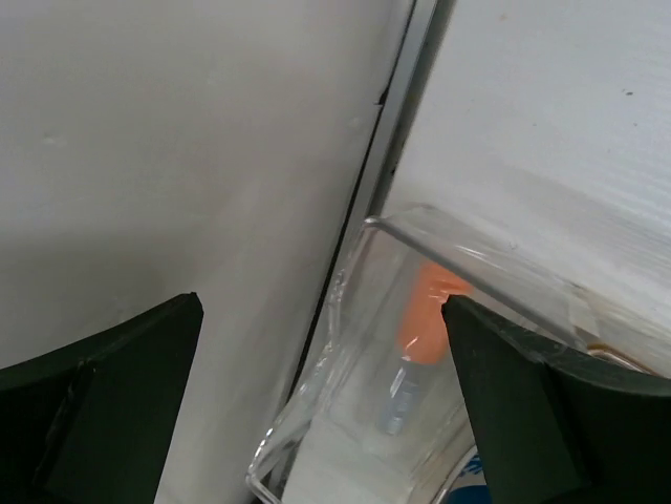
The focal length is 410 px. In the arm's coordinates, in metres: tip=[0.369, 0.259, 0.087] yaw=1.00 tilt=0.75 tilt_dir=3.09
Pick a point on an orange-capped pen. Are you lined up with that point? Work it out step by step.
Orange-capped pen: at (425, 315)
Spot straight below the gripper: (383, 257)
Error right in the picture ≈ 0.023 m
Error up in the picture ≈ -0.028 m
Picture right, in the arm's axes = (cos(yaw), sin(yaw)) = (cos(1.00), sin(1.00)) = (0.540, 0.841)
Picture up, in the arm's axes = (-sin(yaw), cos(yaw)) = (-0.841, 0.540)
Move = error right × picture right + error up × picture up = 0.023 × (0.540, 0.841) + (-0.028) × (-0.841, 0.540) = (0.036, 0.004) m
Target = tip + move = (0.369, 0.259) + (0.036, 0.004) = (0.405, 0.263) m
Length of the move = √(0.036² + 0.004²) = 0.036 m
Lined up (within 0.02 m)? 0.036 ≥ 0.02, so no
